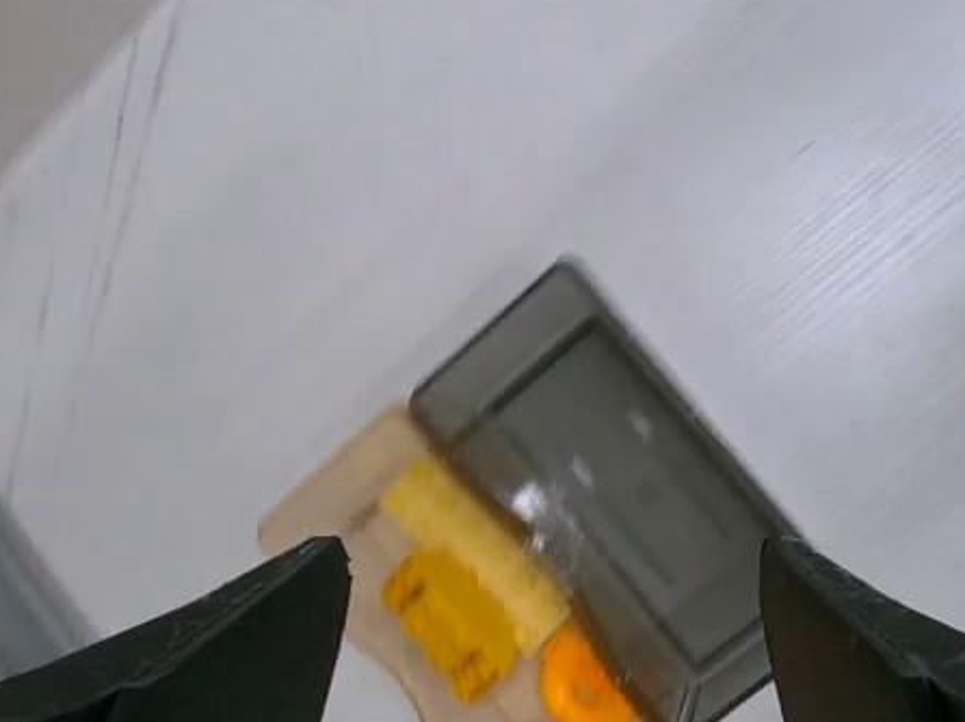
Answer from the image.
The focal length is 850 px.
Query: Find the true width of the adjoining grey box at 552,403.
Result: Around 3.3 inches, I'd say.
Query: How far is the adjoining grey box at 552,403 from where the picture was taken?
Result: Depth: 14.5 inches.
